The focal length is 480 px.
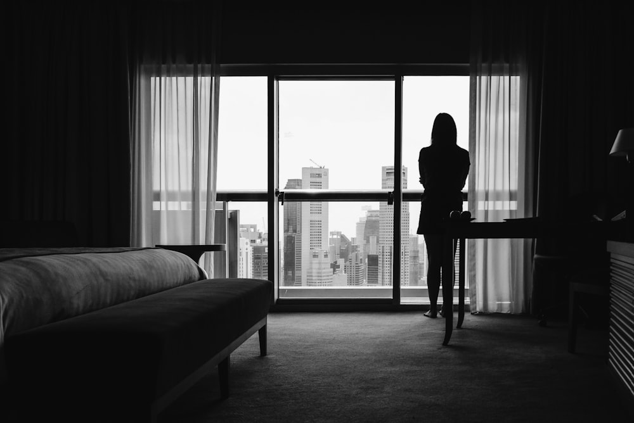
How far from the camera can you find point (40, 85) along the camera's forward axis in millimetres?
3785

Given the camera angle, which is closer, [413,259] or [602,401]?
[602,401]

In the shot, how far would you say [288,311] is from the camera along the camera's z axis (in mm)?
3916

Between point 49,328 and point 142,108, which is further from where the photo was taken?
point 142,108

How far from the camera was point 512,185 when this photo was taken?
3.79 metres

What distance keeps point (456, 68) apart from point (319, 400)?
3.04 m

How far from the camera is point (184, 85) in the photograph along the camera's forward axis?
3.83 metres

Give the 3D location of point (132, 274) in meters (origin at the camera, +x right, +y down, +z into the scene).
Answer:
(-0.66, 0.22, 1.71)

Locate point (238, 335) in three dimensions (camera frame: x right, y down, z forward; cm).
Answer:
(-31, 49, 187)

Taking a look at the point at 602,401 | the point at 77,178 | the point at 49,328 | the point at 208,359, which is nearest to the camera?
the point at 49,328

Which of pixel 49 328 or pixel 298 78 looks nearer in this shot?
pixel 49 328

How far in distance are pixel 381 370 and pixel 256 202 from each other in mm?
2347

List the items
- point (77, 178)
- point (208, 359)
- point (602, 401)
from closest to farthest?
point (208, 359) < point (602, 401) < point (77, 178)

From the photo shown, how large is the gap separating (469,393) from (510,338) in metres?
1.13

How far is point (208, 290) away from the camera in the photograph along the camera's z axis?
1.83m

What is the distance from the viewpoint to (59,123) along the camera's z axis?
3770 mm

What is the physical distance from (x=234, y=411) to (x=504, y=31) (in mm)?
3470

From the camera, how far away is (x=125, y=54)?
12.4 ft

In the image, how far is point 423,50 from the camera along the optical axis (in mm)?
3885

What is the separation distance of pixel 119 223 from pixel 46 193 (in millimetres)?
618

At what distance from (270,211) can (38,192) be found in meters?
1.82

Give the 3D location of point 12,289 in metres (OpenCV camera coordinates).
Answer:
(-0.74, 0.19, 1.17)

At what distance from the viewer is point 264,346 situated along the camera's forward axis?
2.49 meters
